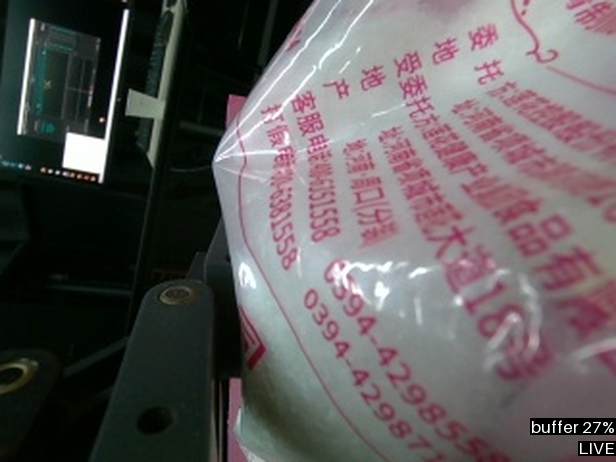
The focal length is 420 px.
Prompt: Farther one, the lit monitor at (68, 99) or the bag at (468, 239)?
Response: the lit monitor

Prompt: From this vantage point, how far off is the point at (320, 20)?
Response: 97 mm

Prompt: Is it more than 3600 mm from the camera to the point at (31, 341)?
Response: no

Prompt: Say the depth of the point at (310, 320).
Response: 72 mm

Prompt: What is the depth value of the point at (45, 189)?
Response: 2106 mm

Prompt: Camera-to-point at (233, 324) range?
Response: 87 mm

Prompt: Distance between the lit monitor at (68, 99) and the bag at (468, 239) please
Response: 2176 mm

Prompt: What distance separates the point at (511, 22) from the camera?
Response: 83 mm

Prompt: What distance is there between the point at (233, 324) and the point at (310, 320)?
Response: 23 mm

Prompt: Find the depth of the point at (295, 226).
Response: 77 mm

